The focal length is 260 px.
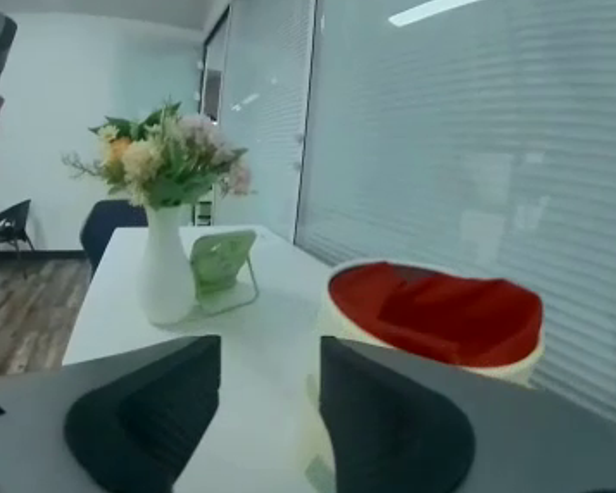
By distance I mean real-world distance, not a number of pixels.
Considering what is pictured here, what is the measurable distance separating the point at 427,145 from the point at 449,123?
6.7cm

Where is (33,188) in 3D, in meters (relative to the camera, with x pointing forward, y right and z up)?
(1.614, -2.568, 0.463)

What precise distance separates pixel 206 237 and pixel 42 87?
2830 millimetres

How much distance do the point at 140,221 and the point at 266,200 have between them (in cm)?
76.2

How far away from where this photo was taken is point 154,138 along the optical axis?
0.294 m

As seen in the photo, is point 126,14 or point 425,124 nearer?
point 425,124

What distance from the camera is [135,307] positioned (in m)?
0.413

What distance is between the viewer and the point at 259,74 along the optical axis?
1.088 metres

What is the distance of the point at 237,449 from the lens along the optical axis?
22.6cm

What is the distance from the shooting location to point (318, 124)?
803 mm

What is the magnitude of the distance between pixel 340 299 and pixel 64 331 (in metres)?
1.880

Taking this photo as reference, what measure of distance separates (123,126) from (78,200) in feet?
8.209

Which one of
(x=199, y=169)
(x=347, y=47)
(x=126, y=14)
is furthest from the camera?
(x=126, y=14)

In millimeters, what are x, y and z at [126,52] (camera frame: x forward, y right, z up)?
(1712, -1721, 1858)

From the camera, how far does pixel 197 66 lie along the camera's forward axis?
2.123m

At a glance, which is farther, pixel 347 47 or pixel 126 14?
pixel 126 14

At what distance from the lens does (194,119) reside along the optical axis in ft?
1.075

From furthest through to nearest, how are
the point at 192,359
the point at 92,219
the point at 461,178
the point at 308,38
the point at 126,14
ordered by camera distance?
the point at 126,14, the point at 92,219, the point at 308,38, the point at 461,178, the point at 192,359

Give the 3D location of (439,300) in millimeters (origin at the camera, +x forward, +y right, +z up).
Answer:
(257, 133, -57)

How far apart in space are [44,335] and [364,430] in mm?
1963

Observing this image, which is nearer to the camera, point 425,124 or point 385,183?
point 425,124

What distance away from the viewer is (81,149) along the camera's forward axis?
5.817 ft

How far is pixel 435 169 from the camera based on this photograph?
51.1 cm
